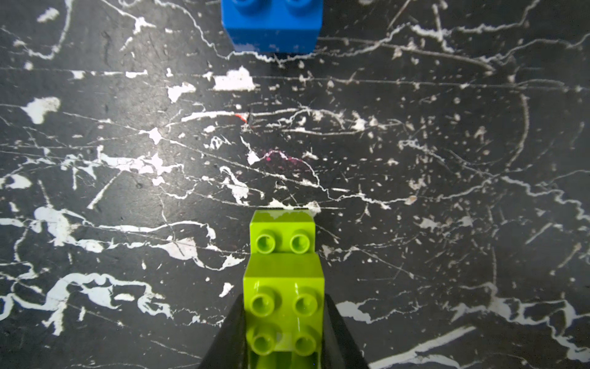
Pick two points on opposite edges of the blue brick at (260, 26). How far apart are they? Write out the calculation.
True size ≈ 3.1 cm
Edges: (224, 26), (320, 26)
Size in the image = 320 - 224 = 96 px
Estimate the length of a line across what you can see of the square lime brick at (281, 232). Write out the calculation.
True size ≈ 2.8 cm
Edges: (249, 232), (315, 232)
Size in the image = 315 - 249 = 66 px
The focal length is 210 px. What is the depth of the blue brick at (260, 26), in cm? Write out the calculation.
Distance = focal length * true size / size in the image = 210 * 3.1 / 96 = 6.8 cm
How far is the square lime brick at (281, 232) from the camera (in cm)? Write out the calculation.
Distance = focal length * true size / size in the image = 210 * 2.8 / 66 = 8.9 cm
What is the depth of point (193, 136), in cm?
11.0
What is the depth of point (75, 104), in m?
0.106
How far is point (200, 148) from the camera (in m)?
0.111
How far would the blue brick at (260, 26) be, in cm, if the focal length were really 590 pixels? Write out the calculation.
Distance = focal length * true size / size in the image = 590 * 3.1 / 96 = 19.1 cm
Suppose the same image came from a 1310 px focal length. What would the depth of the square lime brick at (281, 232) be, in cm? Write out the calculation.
Distance = focal length * true size / size in the image = 1310 * 2.8 / 66 = 55.6 cm
